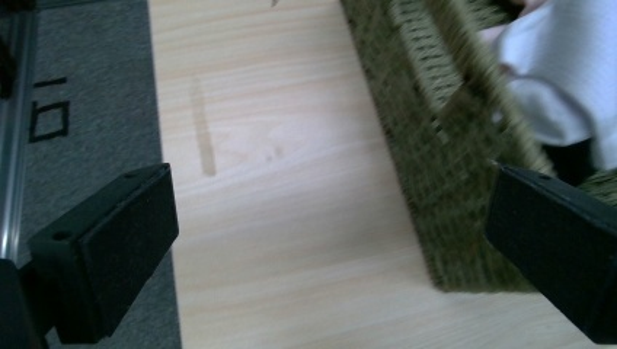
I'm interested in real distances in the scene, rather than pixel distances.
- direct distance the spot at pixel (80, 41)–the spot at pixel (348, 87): 1174 millimetres
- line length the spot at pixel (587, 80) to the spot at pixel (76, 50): 1302 millimetres
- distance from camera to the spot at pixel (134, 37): 1047 millimetres
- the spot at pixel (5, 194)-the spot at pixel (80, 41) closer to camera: the spot at pixel (5, 194)
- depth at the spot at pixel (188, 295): 201 millimetres
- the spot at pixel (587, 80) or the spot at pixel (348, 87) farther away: the spot at pixel (348, 87)
